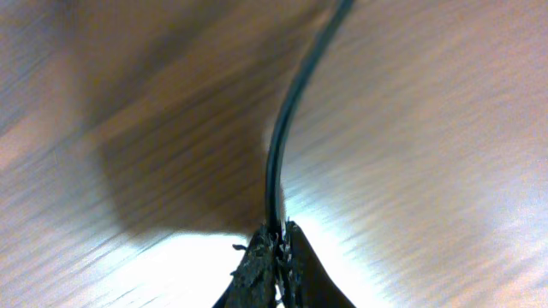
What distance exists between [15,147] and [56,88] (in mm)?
22

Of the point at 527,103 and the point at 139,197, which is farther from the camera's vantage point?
the point at 527,103

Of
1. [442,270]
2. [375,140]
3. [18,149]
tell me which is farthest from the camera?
[442,270]

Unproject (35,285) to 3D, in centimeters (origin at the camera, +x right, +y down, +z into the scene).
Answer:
(-8.0, 4.5, 9.4)

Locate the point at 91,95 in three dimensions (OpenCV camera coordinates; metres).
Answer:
(-0.053, -0.017, 0.081)

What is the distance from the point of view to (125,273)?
0.326ft

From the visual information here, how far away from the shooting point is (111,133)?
85 mm

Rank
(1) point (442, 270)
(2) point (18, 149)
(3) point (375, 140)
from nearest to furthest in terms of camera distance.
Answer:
(2) point (18, 149), (3) point (375, 140), (1) point (442, 270)

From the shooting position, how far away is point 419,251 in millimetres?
128

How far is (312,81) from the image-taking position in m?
0.094

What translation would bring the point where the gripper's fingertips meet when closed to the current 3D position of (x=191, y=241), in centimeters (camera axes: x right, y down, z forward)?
(-2.9, -0.2, 0.7)

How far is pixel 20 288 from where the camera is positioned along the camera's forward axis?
9.3cm

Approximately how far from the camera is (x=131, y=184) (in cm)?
9.1

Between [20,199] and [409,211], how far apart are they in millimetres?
142

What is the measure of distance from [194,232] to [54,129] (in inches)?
2.15

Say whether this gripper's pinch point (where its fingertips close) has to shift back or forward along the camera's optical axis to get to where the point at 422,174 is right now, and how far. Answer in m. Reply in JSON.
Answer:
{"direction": "forward", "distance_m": 0.021}

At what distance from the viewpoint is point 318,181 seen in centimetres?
10.6

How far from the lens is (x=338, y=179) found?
0.107m

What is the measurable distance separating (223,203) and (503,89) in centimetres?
12.1

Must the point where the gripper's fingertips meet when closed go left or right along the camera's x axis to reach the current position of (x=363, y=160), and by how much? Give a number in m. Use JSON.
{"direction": "right", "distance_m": 0.036}

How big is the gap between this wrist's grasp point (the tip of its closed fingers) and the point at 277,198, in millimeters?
20

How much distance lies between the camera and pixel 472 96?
0.360 ft

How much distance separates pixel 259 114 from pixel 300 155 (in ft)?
0.070

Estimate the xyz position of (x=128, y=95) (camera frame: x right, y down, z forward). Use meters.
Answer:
(-0.043, -0.017, 0.083)

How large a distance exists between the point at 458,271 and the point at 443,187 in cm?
5.2

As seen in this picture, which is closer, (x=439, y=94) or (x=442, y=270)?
(x=439, y=94)
